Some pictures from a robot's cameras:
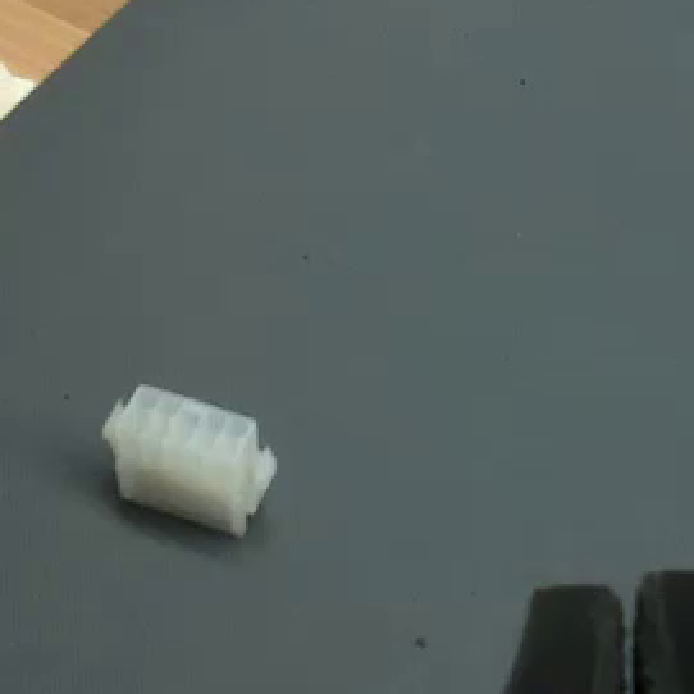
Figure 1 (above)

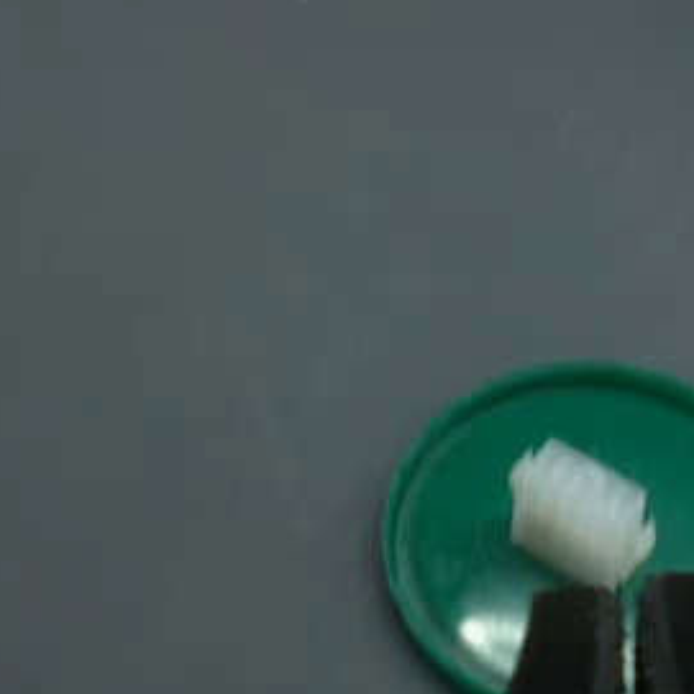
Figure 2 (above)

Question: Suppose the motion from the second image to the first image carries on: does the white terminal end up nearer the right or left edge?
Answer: left

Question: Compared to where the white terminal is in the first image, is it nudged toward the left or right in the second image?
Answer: right

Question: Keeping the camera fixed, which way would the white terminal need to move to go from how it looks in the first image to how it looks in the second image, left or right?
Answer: right

